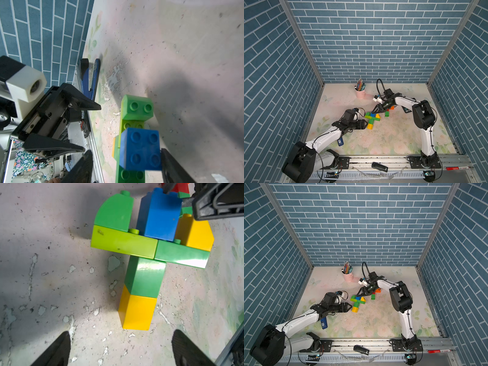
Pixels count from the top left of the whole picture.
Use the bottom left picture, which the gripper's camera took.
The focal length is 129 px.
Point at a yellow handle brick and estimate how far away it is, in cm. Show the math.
Position in the image: (138, 311)
Edges: (131, 329), (139, 296)
Size in pixels = sqrt((139 - 131)^2 + (329 - 296)^2) = 34 px
Real size ≈ 3.7 cm
Depth = focal length * real size / size in pixels = 129 * 3.7 / 34 = 14.0 cm
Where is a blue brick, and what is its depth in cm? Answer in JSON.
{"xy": [160, 217], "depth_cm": 12.2}
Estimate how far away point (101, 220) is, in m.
0.112
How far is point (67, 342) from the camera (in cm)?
8.5
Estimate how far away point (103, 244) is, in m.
0.114
